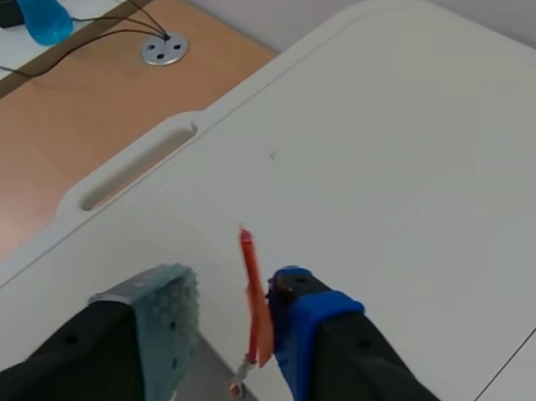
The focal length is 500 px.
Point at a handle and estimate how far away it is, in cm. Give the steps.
Position in the image: (161, 143)
Endpoints: (58, 217), (198, 115)
Size in the image = √((198 - 58)² + (217 - 115)²) = 173 px
Real size ≈ 12.9 cm
Distance = focal length · real size / size in the image = 500 · 12.9 / 173 = 37.3 cm
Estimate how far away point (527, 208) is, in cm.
32.0
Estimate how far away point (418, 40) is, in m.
0.403
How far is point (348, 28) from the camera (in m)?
0.415
